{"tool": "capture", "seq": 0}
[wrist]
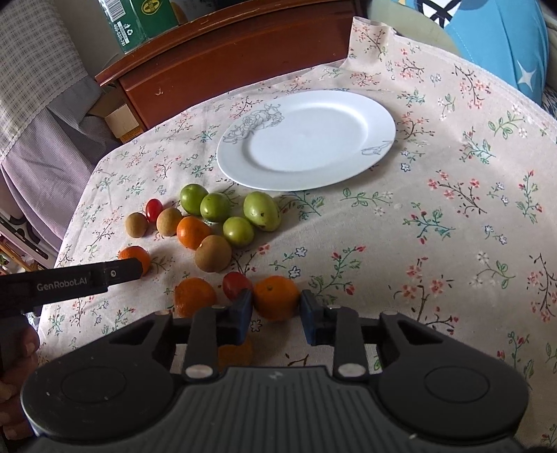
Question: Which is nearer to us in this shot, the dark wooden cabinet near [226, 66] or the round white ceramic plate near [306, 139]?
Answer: round white ceramic plate

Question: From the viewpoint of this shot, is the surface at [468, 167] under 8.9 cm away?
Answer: no

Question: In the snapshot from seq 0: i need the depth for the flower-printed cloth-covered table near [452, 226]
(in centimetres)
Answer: 16.9

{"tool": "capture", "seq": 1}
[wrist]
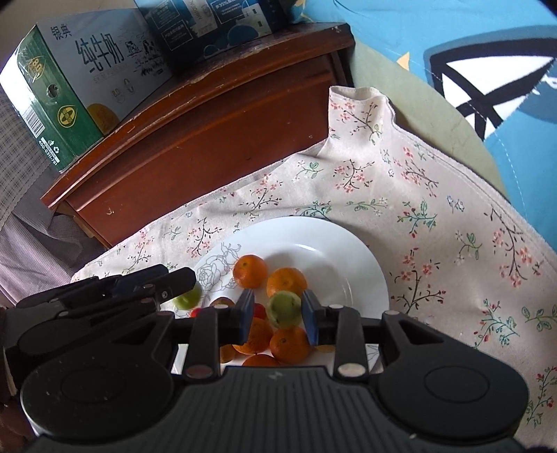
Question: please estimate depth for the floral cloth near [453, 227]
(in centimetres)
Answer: 18.5

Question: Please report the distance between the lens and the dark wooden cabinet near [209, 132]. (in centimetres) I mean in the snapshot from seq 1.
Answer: 29.7

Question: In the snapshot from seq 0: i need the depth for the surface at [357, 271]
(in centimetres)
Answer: 17.4

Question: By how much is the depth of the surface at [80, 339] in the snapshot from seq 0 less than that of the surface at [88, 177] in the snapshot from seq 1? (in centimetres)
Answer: 8.1

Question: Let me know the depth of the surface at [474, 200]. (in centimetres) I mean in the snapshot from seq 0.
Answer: 17.5

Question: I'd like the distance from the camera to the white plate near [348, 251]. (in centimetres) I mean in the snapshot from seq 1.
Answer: 22.5

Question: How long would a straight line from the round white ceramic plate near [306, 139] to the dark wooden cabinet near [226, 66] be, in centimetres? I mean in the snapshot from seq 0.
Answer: 23.5

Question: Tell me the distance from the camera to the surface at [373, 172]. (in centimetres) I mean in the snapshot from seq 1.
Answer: 28.2

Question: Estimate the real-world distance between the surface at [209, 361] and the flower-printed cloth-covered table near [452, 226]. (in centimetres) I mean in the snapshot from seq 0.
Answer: 19.5

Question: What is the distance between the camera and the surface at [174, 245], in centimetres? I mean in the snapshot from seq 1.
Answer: 33.3

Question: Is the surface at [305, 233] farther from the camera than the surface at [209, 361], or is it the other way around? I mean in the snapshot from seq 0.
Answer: surface at [305, 233]

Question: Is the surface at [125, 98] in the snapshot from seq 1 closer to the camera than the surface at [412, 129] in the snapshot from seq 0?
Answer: no

